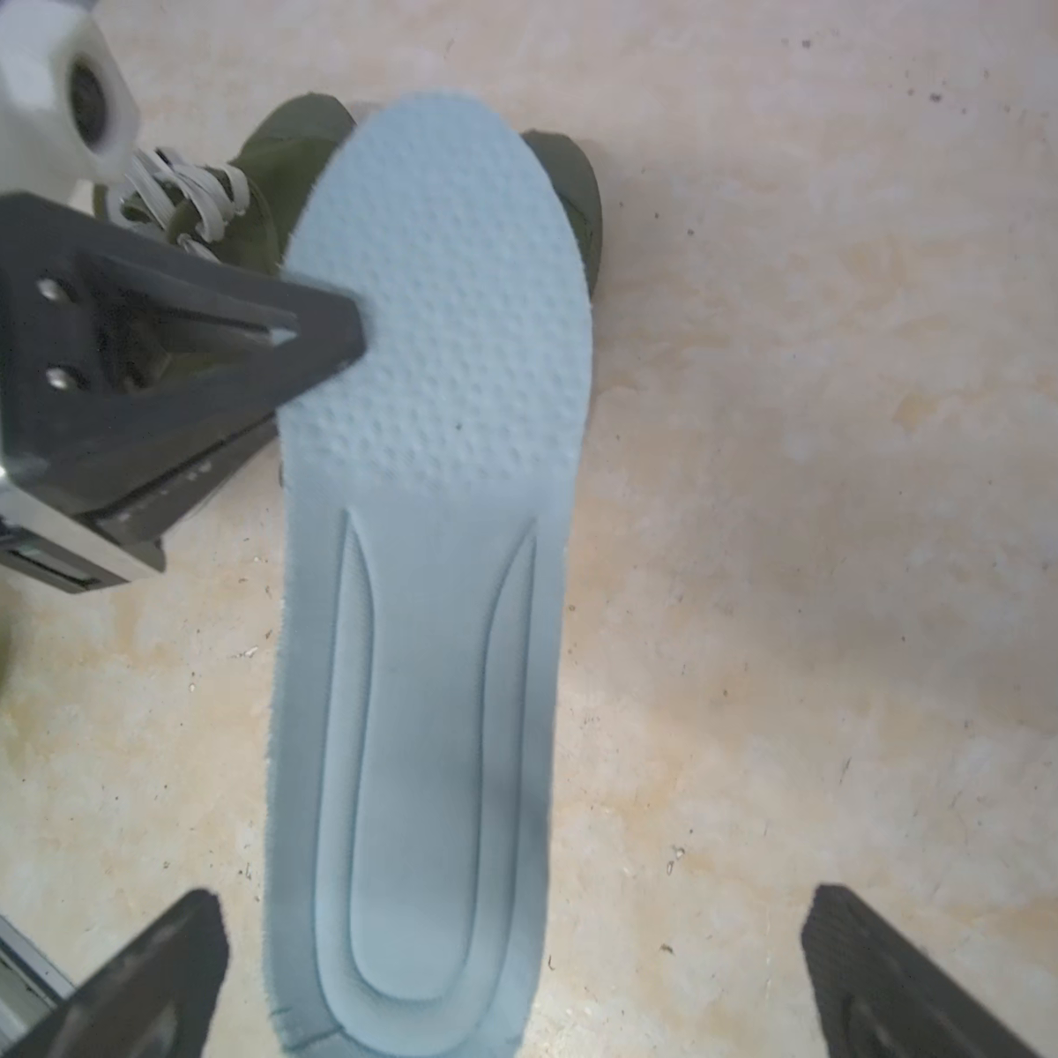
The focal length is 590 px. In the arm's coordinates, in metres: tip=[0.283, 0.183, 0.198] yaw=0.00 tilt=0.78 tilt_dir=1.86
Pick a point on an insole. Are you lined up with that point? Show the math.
Insole: pixel (430, 450)
Going straight down, the gripper lands at: (636, 793)
Error right in the image ≈ -0.028 m
Error up in the image ≈ 0.084 m
Image right, in the arm's axes = (cos(yaw), sin(yaw)) = (cos(0.00), sin(0.00)) = (1.000, 0.000)
Image up, in the arm's axes = (-sin(yaw), cos(yaw)) = (0.000, 1.000)
Move = error right × image right + error up × image up = -0.028 × (1.000, 0.000) + 0.084 × (0.000, 1.000) = (-0.028, 0.084) m
New position = tip + move = (0.283, 0.183) + (-0.028, 0.084) = (0.255, 0.267) m
Length of the move = √((-0.028)² + 0.084²) = 0.089 m
Lined up (within 0.02 m)? 0.089 ≥ 0.02, so no
